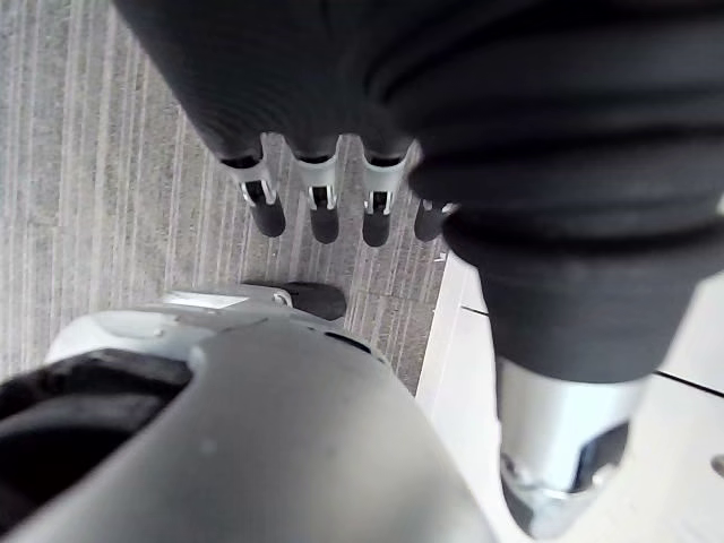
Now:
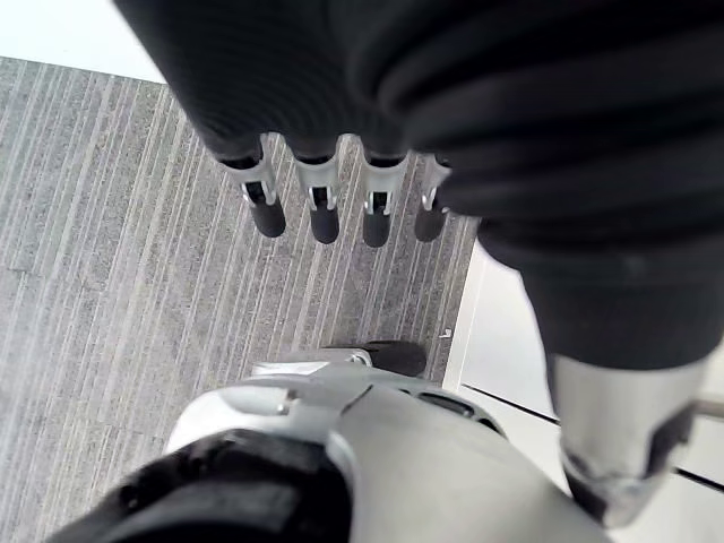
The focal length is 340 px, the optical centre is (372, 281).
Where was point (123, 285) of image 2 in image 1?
[81, 218]
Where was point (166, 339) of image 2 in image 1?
[147, 278]
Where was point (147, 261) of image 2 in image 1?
[104, 188]
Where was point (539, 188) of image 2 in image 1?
on the gripper
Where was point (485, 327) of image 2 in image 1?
hidden
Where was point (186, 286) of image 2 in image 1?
[158, 217]
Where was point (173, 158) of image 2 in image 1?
[111, 52]
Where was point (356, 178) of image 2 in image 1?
hidden
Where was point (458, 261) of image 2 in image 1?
hidden
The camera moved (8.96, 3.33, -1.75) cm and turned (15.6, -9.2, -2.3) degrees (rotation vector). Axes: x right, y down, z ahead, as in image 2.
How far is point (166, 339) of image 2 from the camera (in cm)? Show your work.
In image 1: (147, 278)
Lens distortion: small
Without the rotation = (147, 278) rotated by (-15.6, 9.2, 2.3) degrees = (212, 361)
Disparity in x = 212 - 166 = 46 px
Pixels from centre = 212 - 372 = -160 px
Depth = (focal length * move right - pixels from centre * move ahead) / disparity = (340 * 8.96 - (-160) * (-1.75)) / 46 = (3046.4 - 280) / 46 = 2766.4 / 46 = 60.1 cm
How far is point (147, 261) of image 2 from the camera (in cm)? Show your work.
In image 1: (104, 188)
Lens distortion: small
Without the rotation = (104, 188) rotated by (-15.6, 9.2, 2.3) degrees = (192, 279)
Disparity in x = 192 - 147 = 45 px
Pixels from centre = 192 - 372 = -180 px
Depth = (focal length * move right - pixels from centre * move ahead) / disparity = (340 * 8.96 - (-180) * (-1.75)) / 45 = (3046.4 - 315) / 45 = 2731.4 / 45 = 60.7 cm
